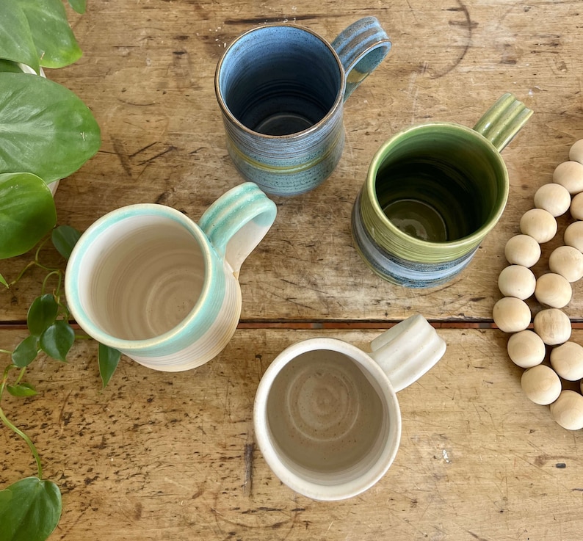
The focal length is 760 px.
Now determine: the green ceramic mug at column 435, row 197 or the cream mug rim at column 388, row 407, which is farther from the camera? green ceramic mug
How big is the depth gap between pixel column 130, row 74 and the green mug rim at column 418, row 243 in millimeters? 121
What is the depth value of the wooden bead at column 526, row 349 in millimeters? 490
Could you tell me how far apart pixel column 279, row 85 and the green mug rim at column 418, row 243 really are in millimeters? 162
